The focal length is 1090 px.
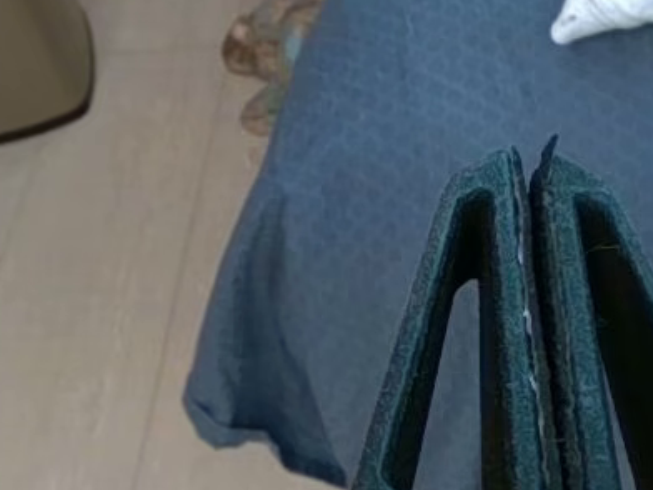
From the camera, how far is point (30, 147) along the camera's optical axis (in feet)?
4.792

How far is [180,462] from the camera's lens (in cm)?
117.7

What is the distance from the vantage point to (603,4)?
0.354 metres

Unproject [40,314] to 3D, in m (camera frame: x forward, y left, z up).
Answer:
(1.315, 0.332, -0.081)

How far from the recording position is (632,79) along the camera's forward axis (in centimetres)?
35.1

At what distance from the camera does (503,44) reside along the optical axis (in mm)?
373

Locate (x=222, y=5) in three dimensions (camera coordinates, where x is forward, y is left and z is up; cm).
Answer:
(153.0, 14.1, 33.4)

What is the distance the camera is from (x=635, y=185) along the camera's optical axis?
35.0 cm

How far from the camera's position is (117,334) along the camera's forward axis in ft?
4.201

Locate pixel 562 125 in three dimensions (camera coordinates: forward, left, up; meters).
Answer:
(0.357, -0.079, 0.040)

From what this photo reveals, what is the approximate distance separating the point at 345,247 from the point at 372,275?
0.014m

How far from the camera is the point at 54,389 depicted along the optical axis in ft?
4.131

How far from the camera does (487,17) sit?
379 mm
